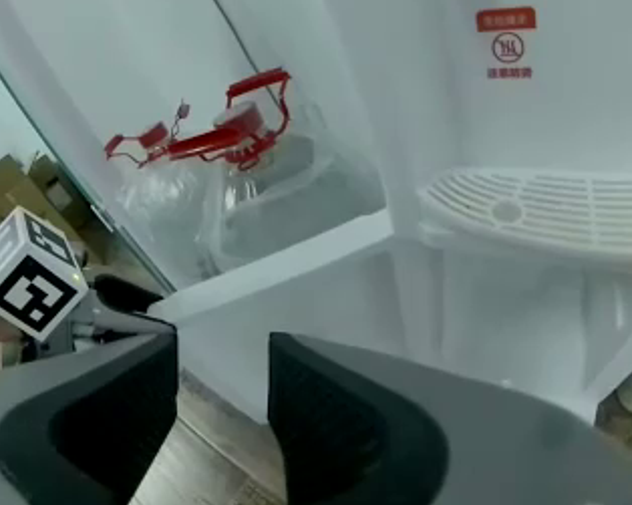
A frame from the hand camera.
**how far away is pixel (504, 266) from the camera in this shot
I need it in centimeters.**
About 32.3 cm

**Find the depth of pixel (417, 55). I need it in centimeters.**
About 17.3 cm

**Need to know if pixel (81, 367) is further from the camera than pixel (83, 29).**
No

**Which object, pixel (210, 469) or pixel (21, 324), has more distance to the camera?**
Pixel (210, 469)

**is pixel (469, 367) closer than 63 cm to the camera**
Yes

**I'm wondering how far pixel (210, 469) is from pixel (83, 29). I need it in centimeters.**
About 97.8 cm

